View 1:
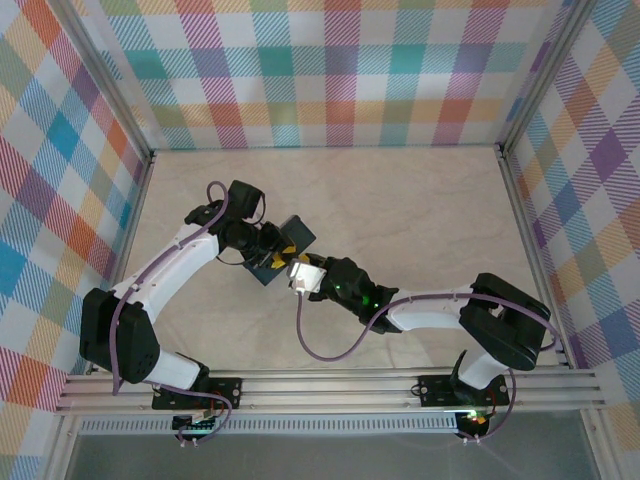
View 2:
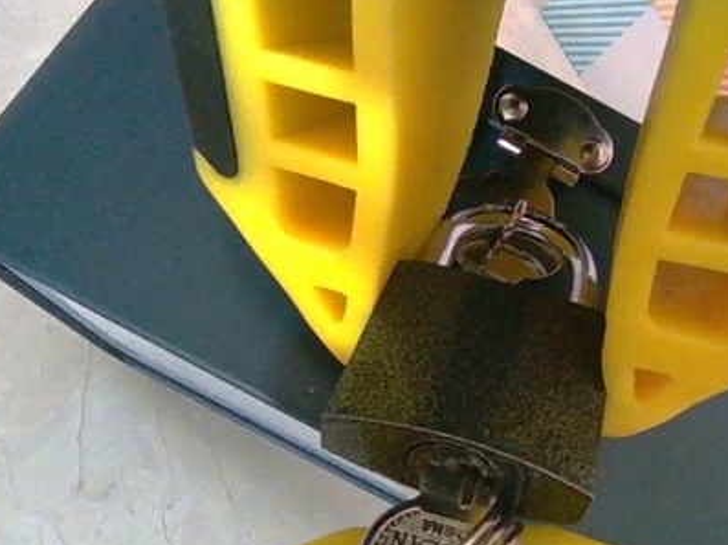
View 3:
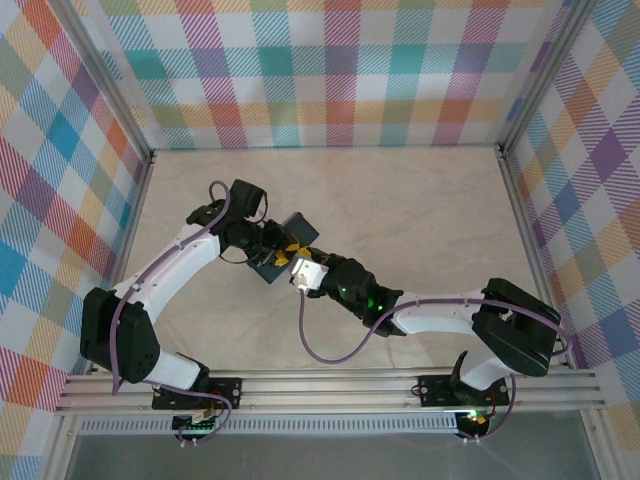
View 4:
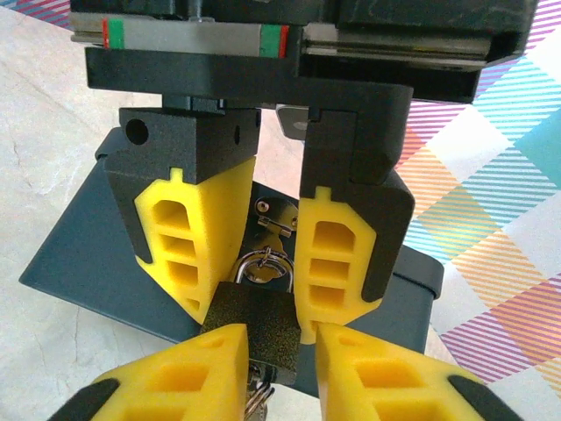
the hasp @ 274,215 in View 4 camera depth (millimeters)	146
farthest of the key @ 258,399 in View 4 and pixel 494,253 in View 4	pixel 494,253 in View 4
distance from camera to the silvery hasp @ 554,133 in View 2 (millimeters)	120
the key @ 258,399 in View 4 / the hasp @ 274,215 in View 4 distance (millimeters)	71
